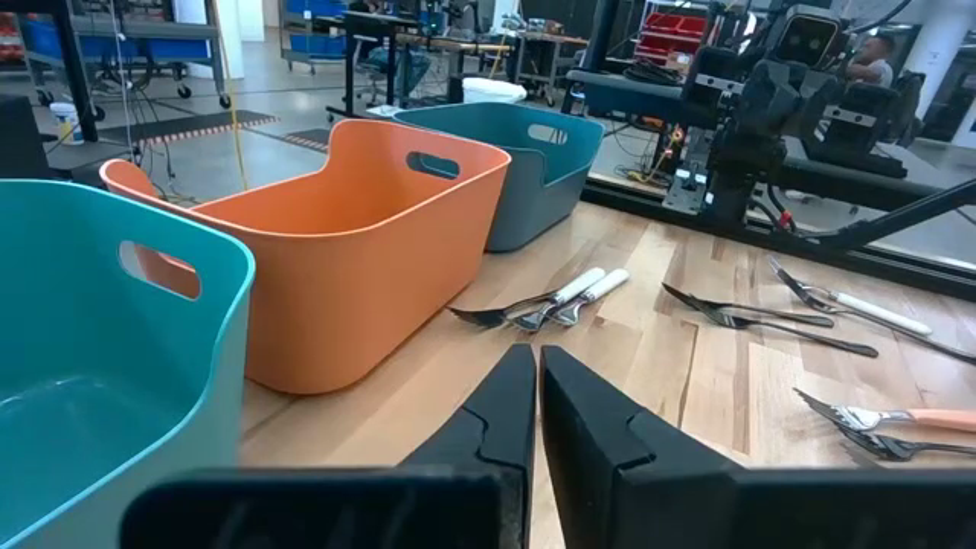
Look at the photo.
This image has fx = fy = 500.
left or right of the jaws: the white-handled forks at pixel (583, 284)
Reply in plain English.
=> Relative to the gripper, the white-handled forks at pixel (583, 284) is on the right.
